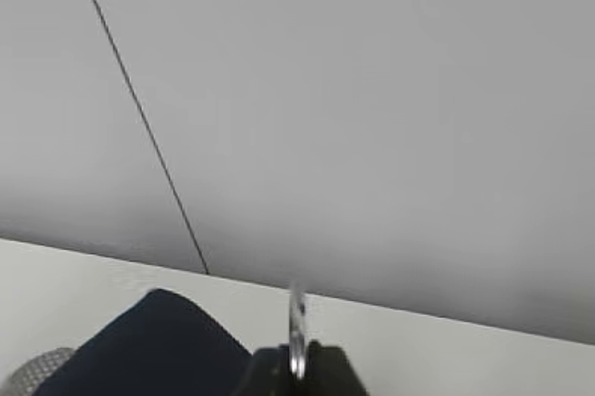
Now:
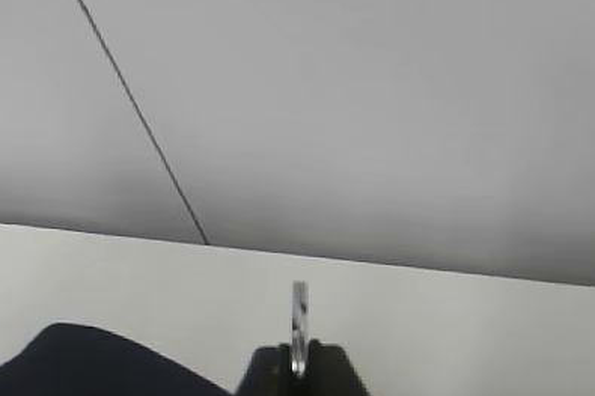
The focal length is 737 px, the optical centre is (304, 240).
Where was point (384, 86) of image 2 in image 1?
[379, 135]
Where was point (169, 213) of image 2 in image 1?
[175, 241]
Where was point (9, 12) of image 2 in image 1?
[46, 47]
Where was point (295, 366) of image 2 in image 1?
on the gripper
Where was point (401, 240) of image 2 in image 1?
[388, 279]
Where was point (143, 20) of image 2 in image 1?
[166, 62]
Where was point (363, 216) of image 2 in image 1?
[355, 254]
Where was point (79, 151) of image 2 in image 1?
[96, 177]
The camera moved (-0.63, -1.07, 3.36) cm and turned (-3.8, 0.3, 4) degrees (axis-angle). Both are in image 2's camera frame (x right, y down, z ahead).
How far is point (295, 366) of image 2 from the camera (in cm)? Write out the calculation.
In image 1: it moves with the camera, so can't triangulate
Estimated depth ≈ 10.8 cm
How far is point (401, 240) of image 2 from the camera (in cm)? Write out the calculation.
In image 1: (388, 279)
Lens distortion: small
Without the rotation = (388, 279) rotated by (3.8, -0.3, -4) degrees = (385, 224)
Shift in x = 385 - 401 = -16 px
Pixels from centre = 385 - 304 = 81 px
Depth = (focal length * move right - pixels from centre * move ahead) / shift = (737 * (-0.63) - 81 * 3.36) / (-16) = (-464.31 - 272.16) / (-16) = -736.47 / (-16) = 46.0 cm
